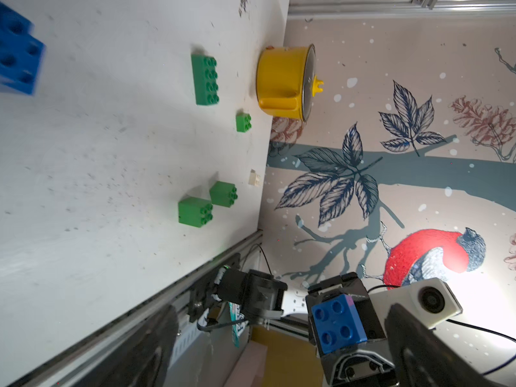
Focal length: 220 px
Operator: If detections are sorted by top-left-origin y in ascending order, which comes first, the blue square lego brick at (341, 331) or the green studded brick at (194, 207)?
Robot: The green studded brick.
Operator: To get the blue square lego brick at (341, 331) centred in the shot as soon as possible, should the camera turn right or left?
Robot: Right.
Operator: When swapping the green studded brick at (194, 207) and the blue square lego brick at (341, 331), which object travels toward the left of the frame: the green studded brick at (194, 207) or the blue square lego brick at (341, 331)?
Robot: The blue square lego brick.
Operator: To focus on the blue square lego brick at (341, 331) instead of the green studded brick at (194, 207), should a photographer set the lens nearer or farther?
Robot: Nearer.
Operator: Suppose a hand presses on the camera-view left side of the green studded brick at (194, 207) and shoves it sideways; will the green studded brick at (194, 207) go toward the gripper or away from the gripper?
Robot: Toward the gripper.
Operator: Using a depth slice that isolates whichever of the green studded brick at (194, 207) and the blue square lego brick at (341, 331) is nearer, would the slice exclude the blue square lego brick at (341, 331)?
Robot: No.
